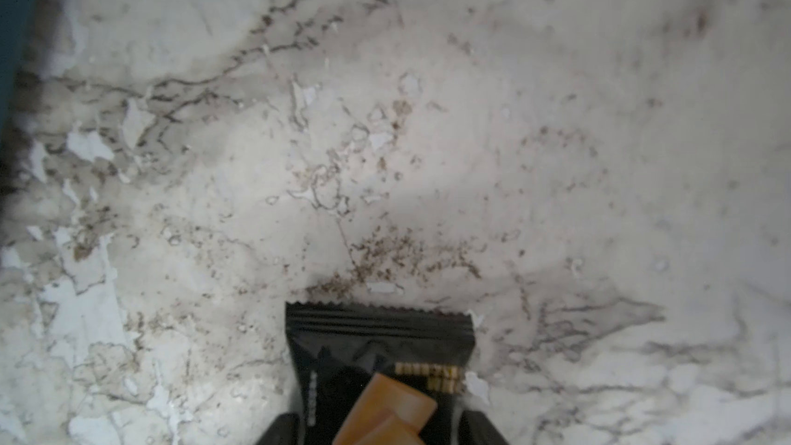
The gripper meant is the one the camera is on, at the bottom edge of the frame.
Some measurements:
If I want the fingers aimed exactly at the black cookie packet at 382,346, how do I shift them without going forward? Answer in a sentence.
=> Aligning the claw with the black cookie packet at 382,346 in the end effector's frame takes 0.2 cm right and 2.9 cm up.
